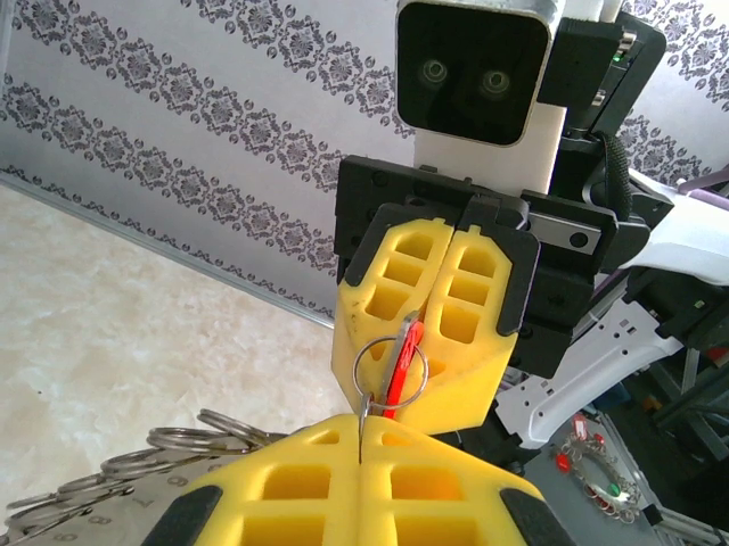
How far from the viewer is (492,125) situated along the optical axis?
0.453ft

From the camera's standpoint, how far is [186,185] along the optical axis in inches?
27.42

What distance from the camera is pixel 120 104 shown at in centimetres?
62.7

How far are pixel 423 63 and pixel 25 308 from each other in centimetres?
51.8

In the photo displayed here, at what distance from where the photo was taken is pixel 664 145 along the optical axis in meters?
0.670

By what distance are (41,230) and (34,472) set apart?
1.075ft

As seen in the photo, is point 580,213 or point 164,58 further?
point 164,58

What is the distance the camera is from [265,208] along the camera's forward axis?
0.719 meters

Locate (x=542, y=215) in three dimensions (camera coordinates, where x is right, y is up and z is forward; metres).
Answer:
(0.068, 0.022, 0.163)

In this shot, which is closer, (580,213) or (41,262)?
(580,213)

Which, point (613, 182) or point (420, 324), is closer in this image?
point (420, 324)

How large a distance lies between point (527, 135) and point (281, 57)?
533 millimetres

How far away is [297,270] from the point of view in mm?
782

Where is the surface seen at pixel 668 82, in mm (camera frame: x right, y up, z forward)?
(436, 273, 621)

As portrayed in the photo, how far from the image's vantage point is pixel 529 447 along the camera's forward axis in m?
0.506

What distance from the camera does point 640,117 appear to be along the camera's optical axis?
25.51 inches

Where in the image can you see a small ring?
[358, 370]

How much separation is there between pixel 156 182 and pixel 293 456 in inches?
27.96
